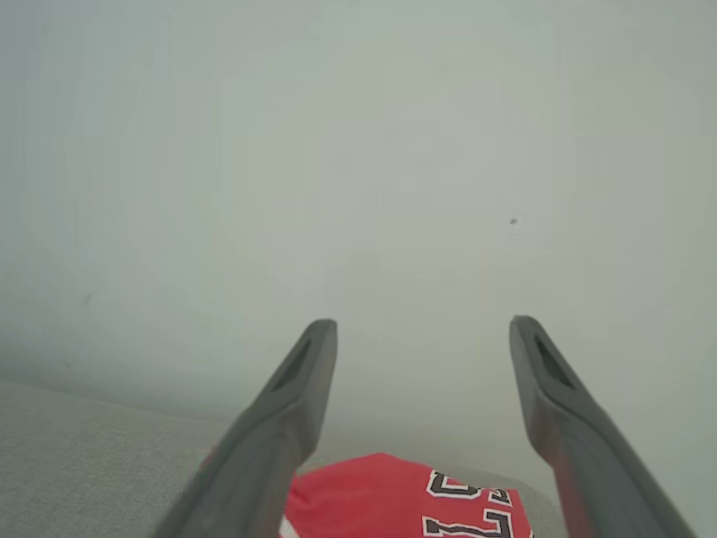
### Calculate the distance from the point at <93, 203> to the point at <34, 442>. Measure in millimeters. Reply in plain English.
Close to 214 millimeters.

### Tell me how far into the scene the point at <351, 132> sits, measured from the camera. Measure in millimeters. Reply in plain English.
Approximately 394 millimeters.

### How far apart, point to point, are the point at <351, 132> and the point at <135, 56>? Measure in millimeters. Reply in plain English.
About 177 millimeters, straight-line.

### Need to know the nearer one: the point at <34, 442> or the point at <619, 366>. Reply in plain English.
The point at <34, 442> is closer to the camera.

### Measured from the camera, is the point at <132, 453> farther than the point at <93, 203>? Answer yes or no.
No

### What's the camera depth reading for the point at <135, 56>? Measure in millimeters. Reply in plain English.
Looks like 398 millimeters.

